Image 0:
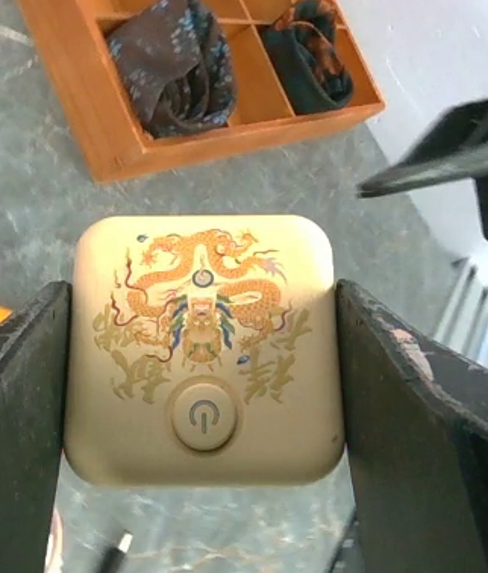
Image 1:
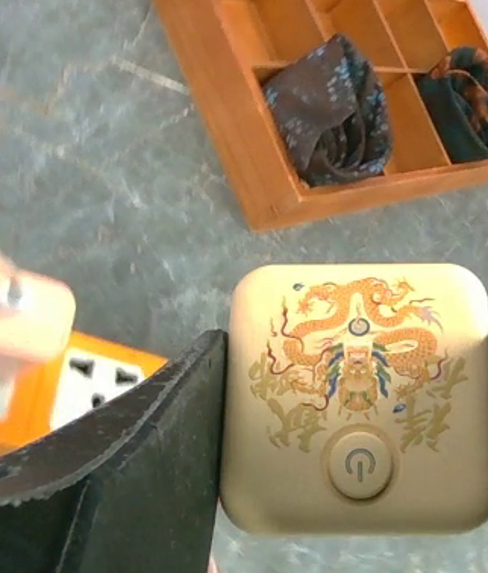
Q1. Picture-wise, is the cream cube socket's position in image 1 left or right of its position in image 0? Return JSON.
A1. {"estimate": "right"}

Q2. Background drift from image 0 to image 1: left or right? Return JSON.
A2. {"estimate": "right"}

